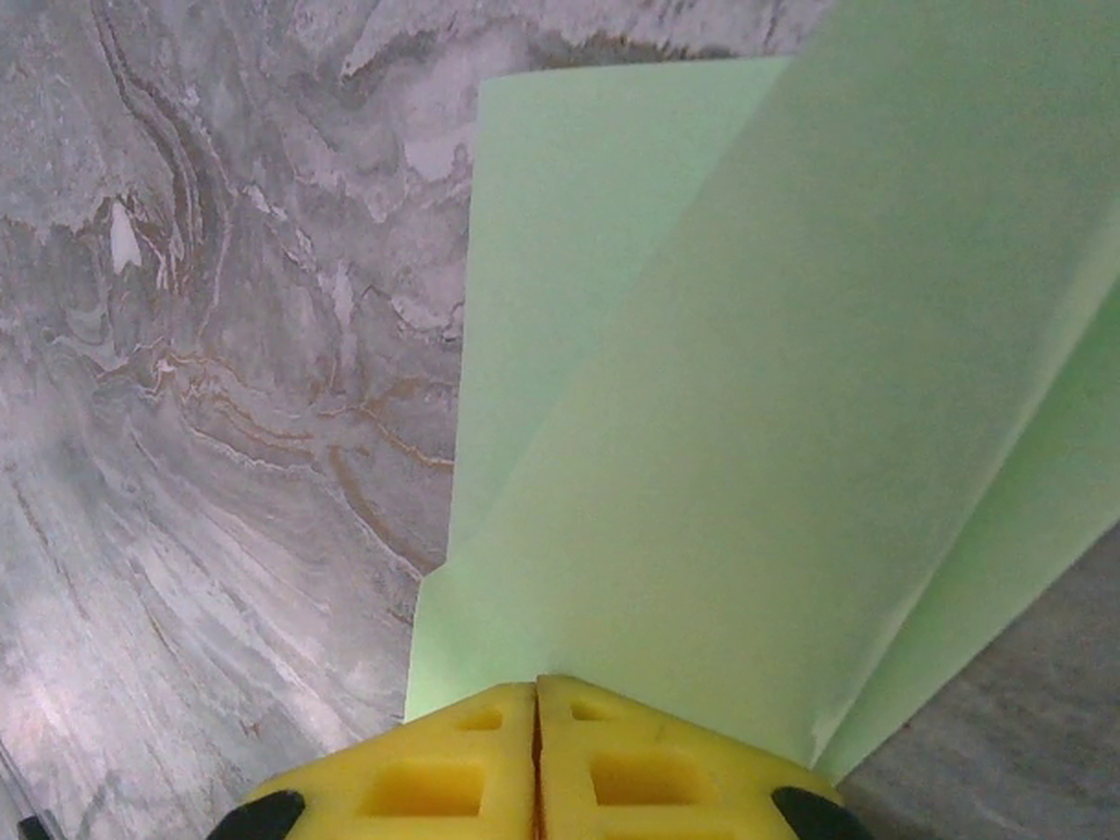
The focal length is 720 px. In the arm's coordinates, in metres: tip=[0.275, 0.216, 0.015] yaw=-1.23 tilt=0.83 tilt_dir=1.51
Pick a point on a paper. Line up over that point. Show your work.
Paper: at (771, 368)
Where the gripper would land: (554, 707)
Gap right in the picture ≈ 0.031 m
Gap up in the picture ≈ 0.044 m
Picture right, in the arm's axes = (cos(yaw), sin(yaw)) = (cos(-1.23), sin(-1.23)) = (0.334, -0.942)
Picture up, in the arm's axes = (-sin(yaw), cos(yaw)) = (0.942, 0.334)
Move = gap right × picture right + gap up × picture up = 0.031 × (0.334, -0.942) + 0.044 × (0.942, 0.334) = (0.052, -0.015) m
Target = tip + move = (0.275, 0.216) + (0.052, -0.015) = (0.327, 0.201) m
Distance to move = √(0.052² + (-0.015)²) = 0.054 m
Lined up before moving (within 0.02 m)? 0.054 ≥ 0.02, so no
